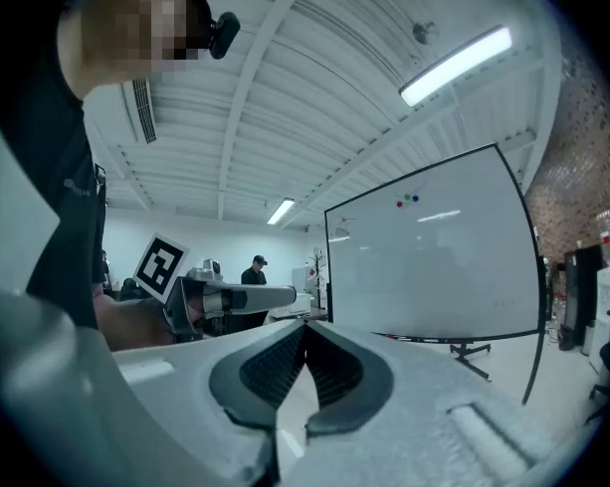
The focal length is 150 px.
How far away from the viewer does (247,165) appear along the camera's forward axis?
85.50 inches

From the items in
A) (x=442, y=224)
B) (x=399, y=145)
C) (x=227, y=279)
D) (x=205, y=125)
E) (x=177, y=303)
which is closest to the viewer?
(x=177, y=303)

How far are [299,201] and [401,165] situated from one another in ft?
7.147

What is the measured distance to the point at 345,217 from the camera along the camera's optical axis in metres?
1.041

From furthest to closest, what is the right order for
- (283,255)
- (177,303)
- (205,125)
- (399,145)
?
1. (283,255)
2. (399,145)
3. (205,125)
4. (177,303)

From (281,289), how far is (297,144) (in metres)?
2.186

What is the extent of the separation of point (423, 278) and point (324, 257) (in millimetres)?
3538

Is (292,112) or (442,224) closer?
(442,224)

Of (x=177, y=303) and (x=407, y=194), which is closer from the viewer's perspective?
(x=177, y=303)

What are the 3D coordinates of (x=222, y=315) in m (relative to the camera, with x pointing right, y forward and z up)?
(-0.093, 0.147, -0.080)

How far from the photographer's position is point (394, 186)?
0.787m

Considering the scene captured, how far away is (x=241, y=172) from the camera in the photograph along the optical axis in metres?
2.305

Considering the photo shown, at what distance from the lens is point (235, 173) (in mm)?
2314

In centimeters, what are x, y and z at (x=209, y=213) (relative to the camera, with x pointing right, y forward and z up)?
(-244.8, 345.9, 78.6)

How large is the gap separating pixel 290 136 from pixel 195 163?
1568 millimetres

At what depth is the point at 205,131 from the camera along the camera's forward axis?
144.5 cm

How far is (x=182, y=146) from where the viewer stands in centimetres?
156.5

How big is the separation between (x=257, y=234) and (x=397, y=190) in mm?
3719

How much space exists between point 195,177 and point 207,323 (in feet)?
10.092

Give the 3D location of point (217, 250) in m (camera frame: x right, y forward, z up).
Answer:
(-2.156, 3.406, -0.178)

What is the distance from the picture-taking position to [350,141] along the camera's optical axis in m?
1.780

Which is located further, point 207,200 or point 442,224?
point 207,200

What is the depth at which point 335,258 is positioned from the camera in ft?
3.489
